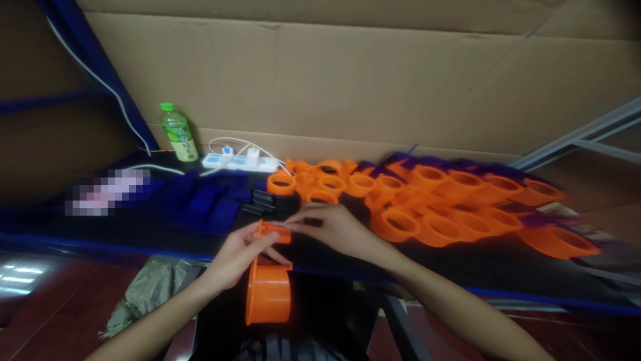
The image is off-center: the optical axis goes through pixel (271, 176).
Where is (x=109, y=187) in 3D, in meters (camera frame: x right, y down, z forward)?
(-0.401, 0.035, 0.397)

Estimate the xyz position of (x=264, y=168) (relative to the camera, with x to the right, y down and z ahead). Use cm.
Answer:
(-2.1, -3.3, 49.1)

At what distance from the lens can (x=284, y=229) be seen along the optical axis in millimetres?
256

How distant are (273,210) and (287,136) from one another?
0.337 metres

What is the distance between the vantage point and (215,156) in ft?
1.628

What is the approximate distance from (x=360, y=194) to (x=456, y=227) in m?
0.195

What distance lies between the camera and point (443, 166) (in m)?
0.441

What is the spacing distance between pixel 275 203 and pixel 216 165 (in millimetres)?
232

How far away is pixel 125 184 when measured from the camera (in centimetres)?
41.4

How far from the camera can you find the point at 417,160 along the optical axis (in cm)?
46.4

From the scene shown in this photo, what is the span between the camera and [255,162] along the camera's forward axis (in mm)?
461

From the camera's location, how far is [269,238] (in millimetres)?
229

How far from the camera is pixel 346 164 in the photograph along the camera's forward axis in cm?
48.8

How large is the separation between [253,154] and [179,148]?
218mm

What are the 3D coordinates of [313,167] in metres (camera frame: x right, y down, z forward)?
(0.119, -0.036, 0.459)

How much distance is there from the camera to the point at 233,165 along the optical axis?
0.481m
